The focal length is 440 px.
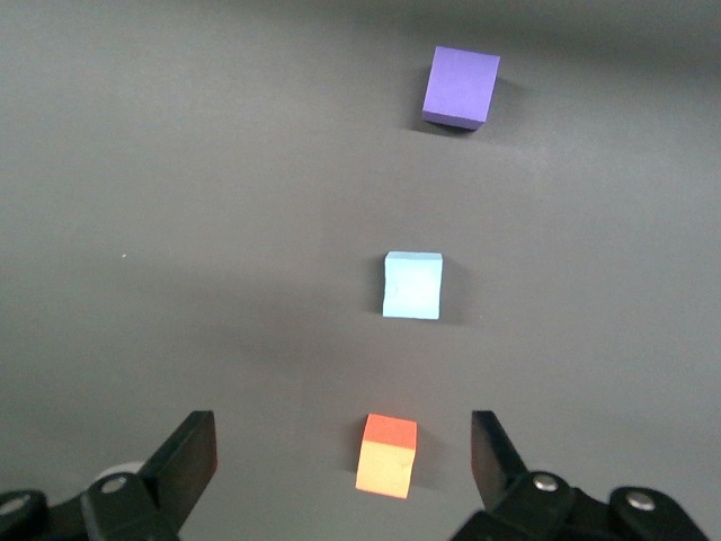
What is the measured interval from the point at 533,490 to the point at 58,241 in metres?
0.634

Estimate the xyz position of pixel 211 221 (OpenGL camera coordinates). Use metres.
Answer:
(-0.183, 0.061, -0.524)

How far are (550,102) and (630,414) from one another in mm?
363

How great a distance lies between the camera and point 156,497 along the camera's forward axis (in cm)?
11.5

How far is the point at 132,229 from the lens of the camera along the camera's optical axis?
54.0cm

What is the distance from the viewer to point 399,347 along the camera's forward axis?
0.522 metres

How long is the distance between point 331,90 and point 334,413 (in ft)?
1.257

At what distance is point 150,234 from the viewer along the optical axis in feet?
1.764

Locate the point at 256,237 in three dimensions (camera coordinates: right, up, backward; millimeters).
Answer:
(-128, 42, -520)

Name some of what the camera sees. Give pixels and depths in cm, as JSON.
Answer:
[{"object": "orange block", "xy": [386, 454], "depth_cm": 48.5}]

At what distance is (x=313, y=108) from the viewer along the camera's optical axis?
0.485 metres

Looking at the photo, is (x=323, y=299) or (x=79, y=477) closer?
(x=323, y=299)

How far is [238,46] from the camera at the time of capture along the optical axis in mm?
484

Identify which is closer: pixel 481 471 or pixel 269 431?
pixel 481 471

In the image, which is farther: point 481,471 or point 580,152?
point 580,152

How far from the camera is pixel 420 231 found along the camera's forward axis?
49.5cm

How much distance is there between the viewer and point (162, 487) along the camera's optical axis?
117 millimetres

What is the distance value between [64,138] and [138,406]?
355mm
